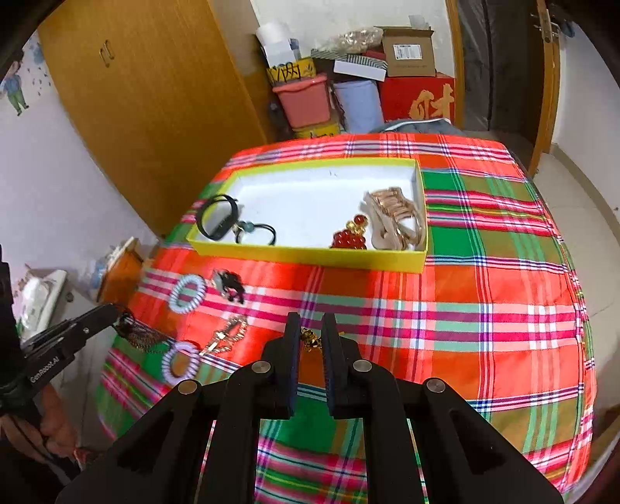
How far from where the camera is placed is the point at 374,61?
68.6 centimetres

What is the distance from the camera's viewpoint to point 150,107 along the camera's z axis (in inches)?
22.19

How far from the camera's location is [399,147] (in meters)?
0.342

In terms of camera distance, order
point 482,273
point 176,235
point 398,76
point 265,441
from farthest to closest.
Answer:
1. point 398,76
2. point 176,235
3. point 482,273
4. point 265,441

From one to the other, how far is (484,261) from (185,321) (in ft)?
1.080

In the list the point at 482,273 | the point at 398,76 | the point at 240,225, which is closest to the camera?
the point at 482,273

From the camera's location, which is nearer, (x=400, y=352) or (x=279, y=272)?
(x=400, y=352)

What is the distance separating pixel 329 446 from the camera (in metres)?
0.139

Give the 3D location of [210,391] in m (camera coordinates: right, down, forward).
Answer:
(-0.034, 0.046, 0.069)

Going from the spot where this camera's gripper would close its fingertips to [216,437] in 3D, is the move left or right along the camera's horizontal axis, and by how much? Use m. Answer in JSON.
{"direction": "left", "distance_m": 0.025}

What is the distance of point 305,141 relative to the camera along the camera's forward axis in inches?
16.74

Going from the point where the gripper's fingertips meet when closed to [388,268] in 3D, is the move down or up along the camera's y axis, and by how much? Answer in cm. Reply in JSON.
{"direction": "up", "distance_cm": 2.9}

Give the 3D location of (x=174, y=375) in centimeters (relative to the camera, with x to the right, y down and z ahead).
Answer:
(-14.2, 12.2, 20.2)

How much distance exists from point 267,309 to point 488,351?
20.7 centimetres

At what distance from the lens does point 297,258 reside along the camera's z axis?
24.1 centimetres

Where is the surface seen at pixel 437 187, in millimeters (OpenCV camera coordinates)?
(167, -94, 267)

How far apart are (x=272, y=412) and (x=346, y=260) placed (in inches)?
6.61

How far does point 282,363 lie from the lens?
0.279 feet

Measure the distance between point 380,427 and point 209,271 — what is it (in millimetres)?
272

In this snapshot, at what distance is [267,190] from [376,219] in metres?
0.183

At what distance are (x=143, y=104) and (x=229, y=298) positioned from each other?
2.701ft

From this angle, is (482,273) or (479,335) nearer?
(479,335)

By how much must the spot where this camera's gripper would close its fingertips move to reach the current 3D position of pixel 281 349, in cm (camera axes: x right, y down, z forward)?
(-1.2, 0.0, -3.6)

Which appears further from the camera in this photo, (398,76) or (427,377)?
(398,76)

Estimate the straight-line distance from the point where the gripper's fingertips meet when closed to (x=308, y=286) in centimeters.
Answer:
10.3

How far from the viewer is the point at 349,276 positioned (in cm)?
22.6

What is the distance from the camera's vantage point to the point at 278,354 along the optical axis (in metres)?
0.091
